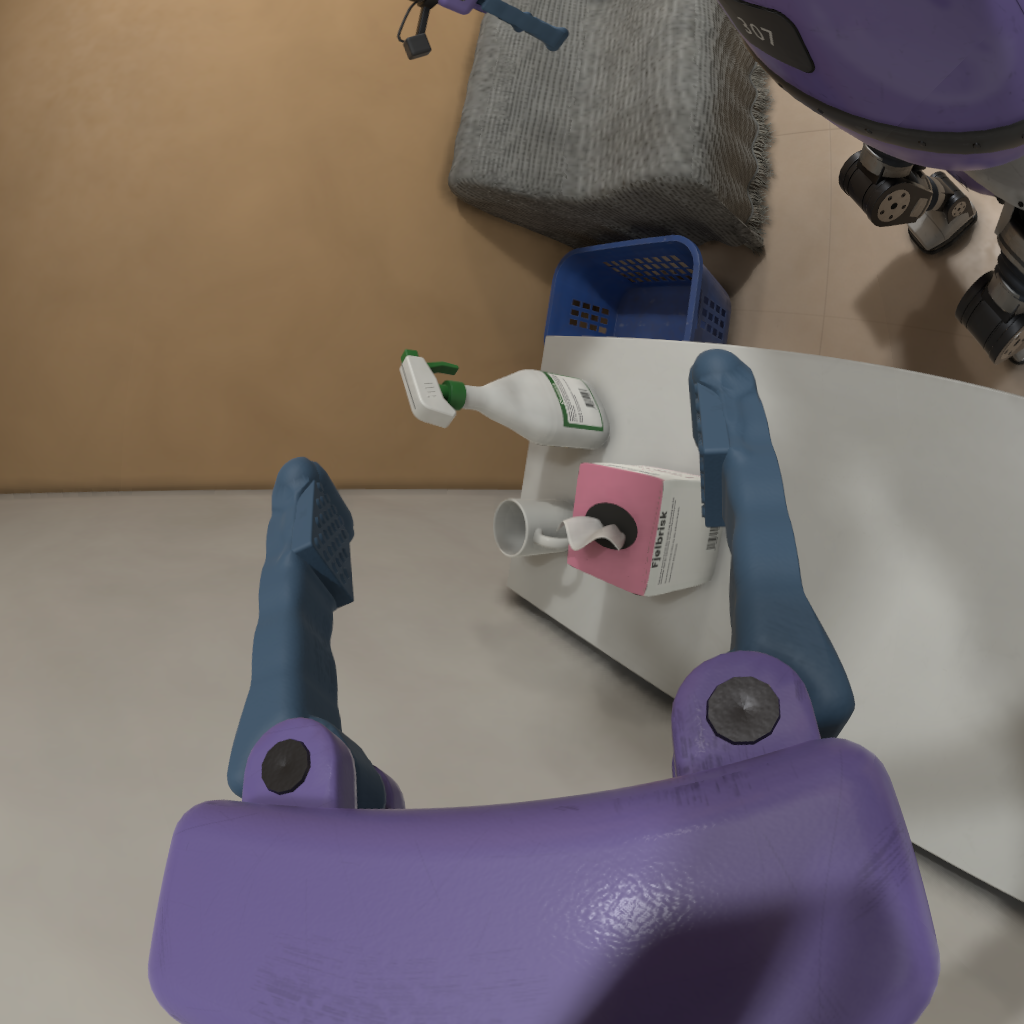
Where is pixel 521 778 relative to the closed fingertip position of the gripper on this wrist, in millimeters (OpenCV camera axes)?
(11, 270, 289)

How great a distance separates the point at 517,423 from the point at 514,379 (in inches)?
2.31

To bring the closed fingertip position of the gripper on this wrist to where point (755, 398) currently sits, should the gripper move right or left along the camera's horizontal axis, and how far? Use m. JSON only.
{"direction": "right", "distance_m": 0.057}

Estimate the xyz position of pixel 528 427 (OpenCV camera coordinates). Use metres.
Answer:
(0.019, -0.099, 0.578)

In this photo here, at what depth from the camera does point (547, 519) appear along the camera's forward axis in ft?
2.166

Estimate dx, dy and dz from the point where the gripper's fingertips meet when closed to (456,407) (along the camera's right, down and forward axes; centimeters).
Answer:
(-6.0, -9.7, 40.6)

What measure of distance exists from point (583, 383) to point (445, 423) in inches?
8.88

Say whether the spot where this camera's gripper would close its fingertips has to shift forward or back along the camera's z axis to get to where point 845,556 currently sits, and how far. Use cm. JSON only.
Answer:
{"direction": "forward", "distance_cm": 26.1}

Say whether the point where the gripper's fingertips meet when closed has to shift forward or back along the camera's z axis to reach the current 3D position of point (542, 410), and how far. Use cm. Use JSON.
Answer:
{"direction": "forward", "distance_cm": 44.4}

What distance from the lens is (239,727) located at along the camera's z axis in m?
0.073

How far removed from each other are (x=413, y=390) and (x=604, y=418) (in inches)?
10.16

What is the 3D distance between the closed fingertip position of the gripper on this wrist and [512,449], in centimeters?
157.8

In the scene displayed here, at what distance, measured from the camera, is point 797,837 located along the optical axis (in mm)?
31

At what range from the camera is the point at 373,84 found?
103.2cm

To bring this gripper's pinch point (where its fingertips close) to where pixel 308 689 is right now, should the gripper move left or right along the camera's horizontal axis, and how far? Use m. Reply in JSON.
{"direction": "left", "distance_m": 0.035}

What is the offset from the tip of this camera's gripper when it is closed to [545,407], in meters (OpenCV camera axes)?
(0.041, -0.105, 0.446)

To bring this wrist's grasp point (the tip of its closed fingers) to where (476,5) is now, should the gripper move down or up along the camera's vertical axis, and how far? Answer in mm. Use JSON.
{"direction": "up", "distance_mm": 484}

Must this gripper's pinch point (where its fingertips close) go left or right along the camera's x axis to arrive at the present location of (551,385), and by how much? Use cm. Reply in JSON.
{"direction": "right", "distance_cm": 5.1}

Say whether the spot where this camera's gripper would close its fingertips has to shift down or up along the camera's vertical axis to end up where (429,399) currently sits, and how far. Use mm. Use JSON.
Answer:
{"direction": "up", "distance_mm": 98}

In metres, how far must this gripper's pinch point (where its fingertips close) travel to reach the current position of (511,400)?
0.444
